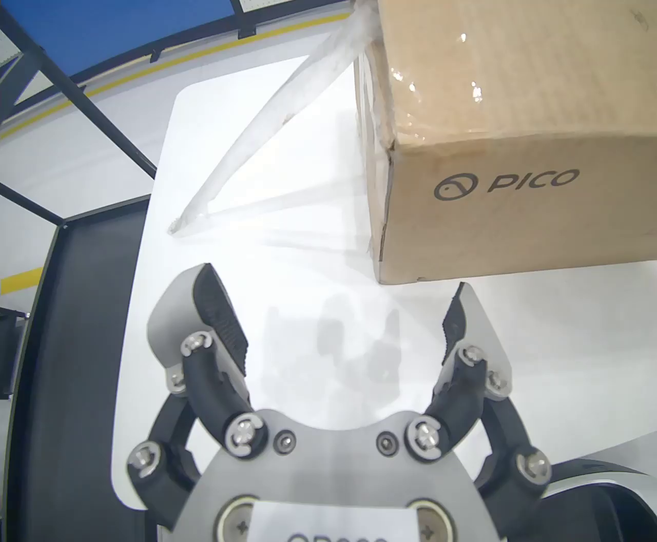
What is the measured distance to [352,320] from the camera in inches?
9.17

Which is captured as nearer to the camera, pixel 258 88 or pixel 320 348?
pixel 320 348

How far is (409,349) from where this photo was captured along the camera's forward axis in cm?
21.8

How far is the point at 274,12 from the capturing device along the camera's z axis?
5.307 ft

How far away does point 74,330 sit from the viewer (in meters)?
0.501

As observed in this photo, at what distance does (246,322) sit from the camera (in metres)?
0.244

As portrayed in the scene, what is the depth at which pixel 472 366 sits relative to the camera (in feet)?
0.264

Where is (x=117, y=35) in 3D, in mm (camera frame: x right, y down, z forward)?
(-1559, -1682, 1549)

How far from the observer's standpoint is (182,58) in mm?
1658

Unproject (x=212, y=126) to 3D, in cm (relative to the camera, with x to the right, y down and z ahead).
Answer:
(-18.9, -22.1, 36.4)

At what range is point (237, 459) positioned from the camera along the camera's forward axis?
2.21 inches

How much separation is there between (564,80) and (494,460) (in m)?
0.168

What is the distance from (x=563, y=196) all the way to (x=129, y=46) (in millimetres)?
2761

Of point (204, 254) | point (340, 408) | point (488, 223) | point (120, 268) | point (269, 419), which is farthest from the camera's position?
point (120, 268)

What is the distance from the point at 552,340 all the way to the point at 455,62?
227mm

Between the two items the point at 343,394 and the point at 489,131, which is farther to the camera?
the point at 343,394

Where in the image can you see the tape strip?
[267,128]

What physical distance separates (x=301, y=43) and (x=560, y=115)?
2066 millimetres

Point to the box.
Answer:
[508, 153]
